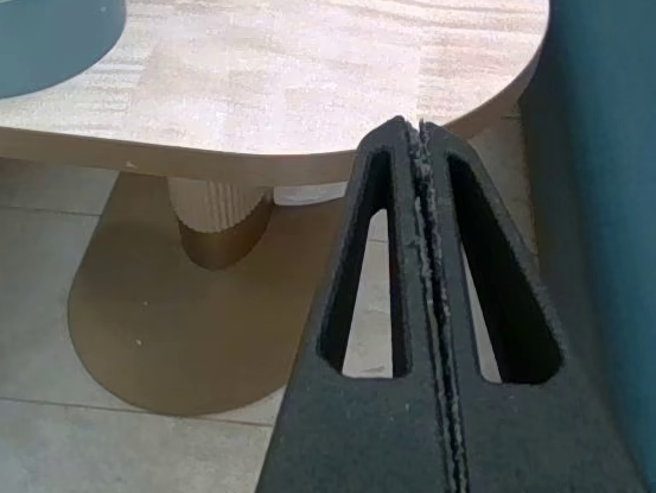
Question: Distance of the spot at [268, 299] from the lens?
Answer: about 114.9 centimetres

Question: Distance from the spot at [110, 214] to the spot at [182, 36]?
Answer: about 91.5 centimetres

Question: Tell me the distance from the viewpoint to the spot at [40, 246].
Answer: about 120.7 centimetres

